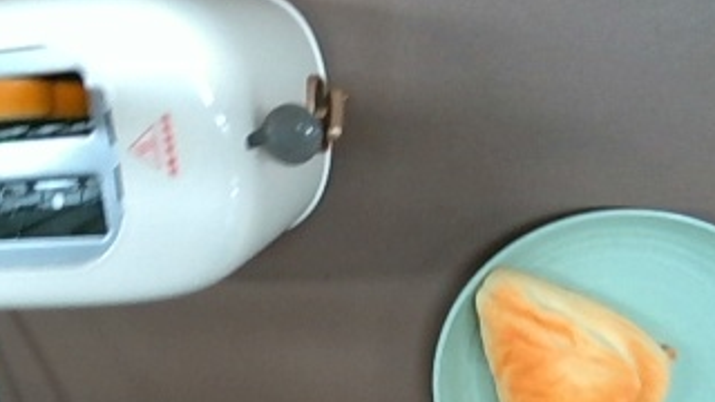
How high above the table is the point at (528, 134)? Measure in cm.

~0.0 centimetres

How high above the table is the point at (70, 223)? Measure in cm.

~15.0 centimetres

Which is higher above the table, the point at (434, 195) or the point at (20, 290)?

the point at (20, 290)

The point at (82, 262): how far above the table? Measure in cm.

~15.6 centimetres

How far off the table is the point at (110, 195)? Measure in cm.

~15.6 centimetres

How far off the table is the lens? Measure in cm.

~47.3 centimetres

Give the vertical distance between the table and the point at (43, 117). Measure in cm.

~14.8 centimetres

